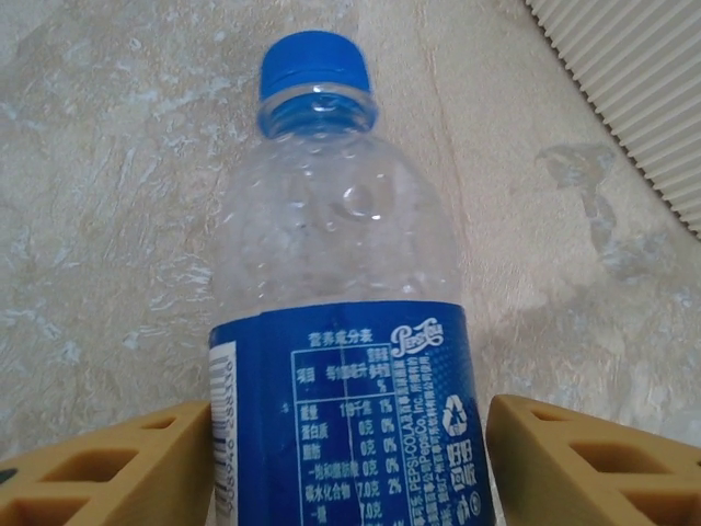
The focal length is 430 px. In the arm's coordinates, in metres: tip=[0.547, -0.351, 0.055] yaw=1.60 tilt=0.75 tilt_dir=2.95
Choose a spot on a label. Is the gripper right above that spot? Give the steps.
Label: at (329, 384)
Spot straight below the gripper: (349, 416)
Offset right in the image ≈ -0.009 m
Offset up in the image ≈ 0.007 m
Image right, in the arm's axes = (cos(yaw), sin(yaw)) = (cos(1.60), sin(1.60)) = (-0.029, 1.000)
Image up, in the arm's axes = (-sin(yaw), cos(yaw)) = (-1.000, -0.029)
Move = offset right * image right + offset up * image up = -0.009 * (-0.029, 1.000) + 0.007 * (-1.000, -0.029) = (-0.007, -0.009) m
Goal = tip + move = (0.547, -0.351) + (-0.007, -0.009) = (0.540, -0.360) m
Distance to move = sqrt((-0.007)^2 + (-0.009)^2) = 0.011 m
Lined up (within 0.02 m)? 0.011 < 0.02, so yes
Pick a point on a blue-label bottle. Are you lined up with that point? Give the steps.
Blue-label bottle: at (329, 274)
Spot straight below the gripper: (349, 416)
Offset right in the image ≈ -0.009 m
Offset up in the image ≈ 0.026 m
Image right, in the arm's axes = (cos(yaw), sin(yaw)) = (cos(1.60), sin(1.60)) = (-0.029, 1.000)
Image up, in the arm's axes = (-sin(yaw), cos(yaw)) = (-1.000, -0.029)
Move = offset right * image right + offset up * image up = -0.009 * (-0.029, 1.000) + 0.026 * (-1.000, -0.029) = (-0.026, -0.010) m
Goal = tip + move = (0.547, -0.351) + (-0.026, -0.010) = (0.521, -0.361) m
Distance to move = sqrt((-0.026)^2 + (-0.010)^2) = 0.028 m
Lined up (within 0.02 m)? 0.028 >= 0.02, so no
